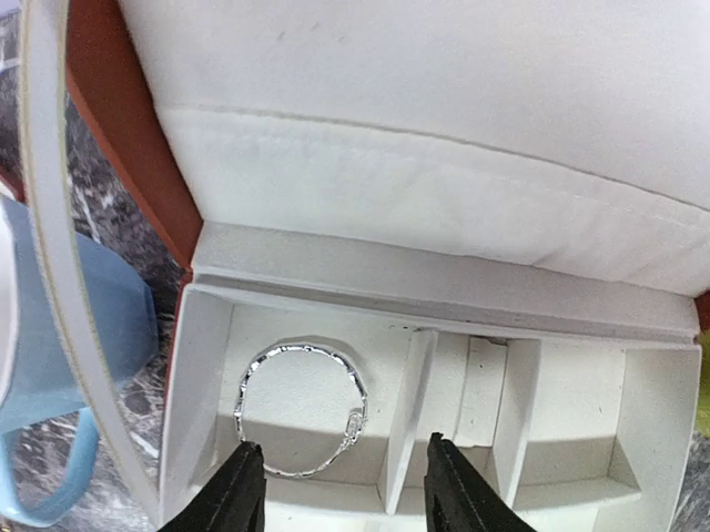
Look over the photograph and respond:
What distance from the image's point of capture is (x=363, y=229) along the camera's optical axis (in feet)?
0.402

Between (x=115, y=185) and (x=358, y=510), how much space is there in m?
0.216

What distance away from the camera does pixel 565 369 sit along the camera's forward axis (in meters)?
0.172

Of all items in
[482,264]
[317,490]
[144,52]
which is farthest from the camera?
[317,490]

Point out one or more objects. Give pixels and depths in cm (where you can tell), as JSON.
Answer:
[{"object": "red-brown box", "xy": [124, 132], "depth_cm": 7.5}, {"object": "thin silvery bangle", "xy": [297, 410]}]

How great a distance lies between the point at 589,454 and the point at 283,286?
0.189 meters

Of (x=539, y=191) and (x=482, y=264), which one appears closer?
(x=539, y=191)

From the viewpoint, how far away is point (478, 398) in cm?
16.7

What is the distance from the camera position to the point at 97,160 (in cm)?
20.0

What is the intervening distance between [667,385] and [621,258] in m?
0.088

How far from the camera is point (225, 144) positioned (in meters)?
0.093

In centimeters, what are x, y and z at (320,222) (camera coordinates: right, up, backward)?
(-0.8, 1.4, -12.2)

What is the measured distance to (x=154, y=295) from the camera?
0.184 meters

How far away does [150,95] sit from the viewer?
80mm

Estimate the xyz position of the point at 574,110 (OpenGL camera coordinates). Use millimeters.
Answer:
(49, 33, -66)

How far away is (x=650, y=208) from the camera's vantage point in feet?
0.282

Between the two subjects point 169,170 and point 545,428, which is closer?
point 169,170

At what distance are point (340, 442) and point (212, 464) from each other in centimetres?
6.4
